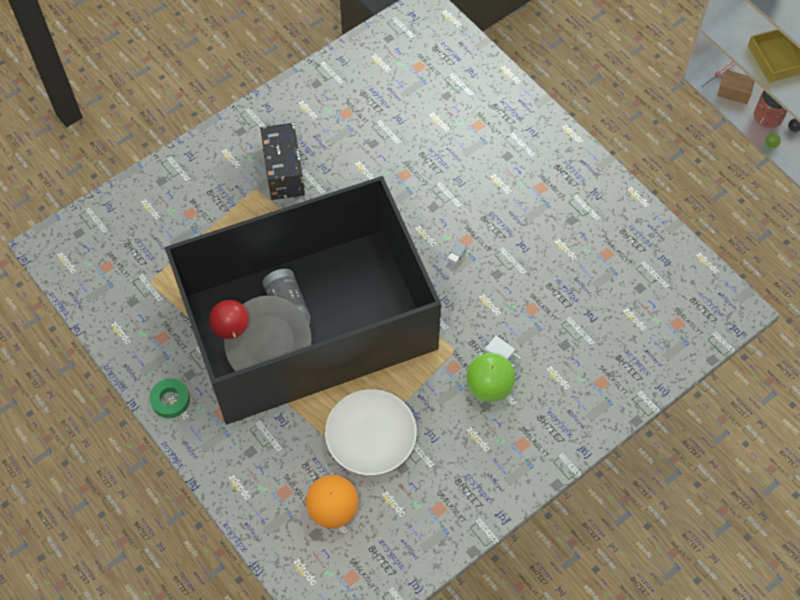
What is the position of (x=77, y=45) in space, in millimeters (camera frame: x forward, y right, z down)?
(3566, -932, -736)

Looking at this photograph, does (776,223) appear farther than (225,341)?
Yes

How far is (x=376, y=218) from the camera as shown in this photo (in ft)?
7.103

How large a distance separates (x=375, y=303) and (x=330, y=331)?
94 millimetres

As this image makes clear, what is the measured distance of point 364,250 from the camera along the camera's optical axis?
219.1cm

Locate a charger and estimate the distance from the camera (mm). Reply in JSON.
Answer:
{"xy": [501, 349], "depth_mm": 2087}

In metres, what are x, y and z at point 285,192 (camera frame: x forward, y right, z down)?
(2.228, -0.207, -0.194)

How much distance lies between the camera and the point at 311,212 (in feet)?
6.784

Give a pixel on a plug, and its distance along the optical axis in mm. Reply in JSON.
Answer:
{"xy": [457, 252], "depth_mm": 2178}

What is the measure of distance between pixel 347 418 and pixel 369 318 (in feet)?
0.626

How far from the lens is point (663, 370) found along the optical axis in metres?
2.088

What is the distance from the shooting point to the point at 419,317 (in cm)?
196.6

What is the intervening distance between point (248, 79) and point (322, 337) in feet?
5.207

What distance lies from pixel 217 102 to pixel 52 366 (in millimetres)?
890

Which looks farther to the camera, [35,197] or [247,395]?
[35,197]

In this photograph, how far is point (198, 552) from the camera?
113.26 inches

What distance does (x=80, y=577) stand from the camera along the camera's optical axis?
2850 millimetres

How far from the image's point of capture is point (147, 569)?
285.9 centimetres

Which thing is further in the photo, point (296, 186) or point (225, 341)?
point (296, 186)
